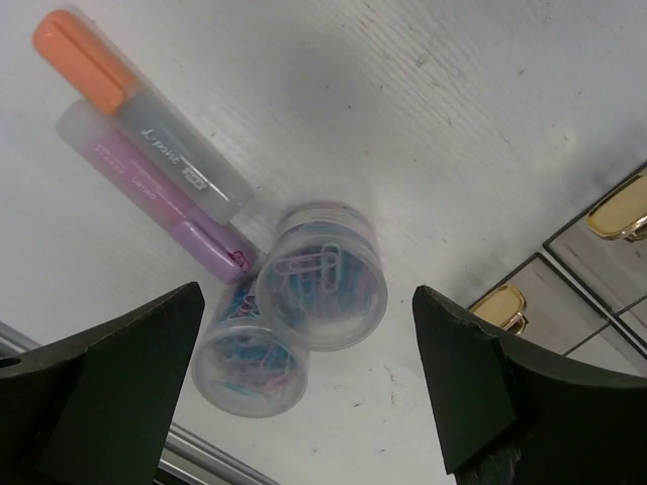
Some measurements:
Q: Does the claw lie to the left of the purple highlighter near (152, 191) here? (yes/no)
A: no
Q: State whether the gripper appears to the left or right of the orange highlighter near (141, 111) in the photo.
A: right
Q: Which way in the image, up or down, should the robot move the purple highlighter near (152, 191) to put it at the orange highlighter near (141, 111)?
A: up
